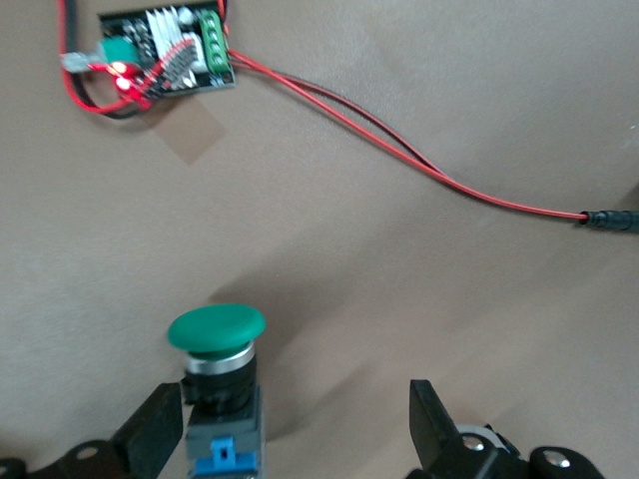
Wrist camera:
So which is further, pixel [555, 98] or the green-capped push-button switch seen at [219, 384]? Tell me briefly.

Pixel [555, 98], by depth.

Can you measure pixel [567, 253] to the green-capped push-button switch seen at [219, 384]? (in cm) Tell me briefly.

They're about 18.6cm apart.

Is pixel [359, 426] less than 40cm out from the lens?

yep

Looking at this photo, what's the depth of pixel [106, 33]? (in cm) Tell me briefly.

15.9cm.

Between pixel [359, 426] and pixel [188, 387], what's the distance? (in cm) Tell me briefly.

I get 9.3cm.

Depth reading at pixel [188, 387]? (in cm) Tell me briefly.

The depth is 15.5cm.

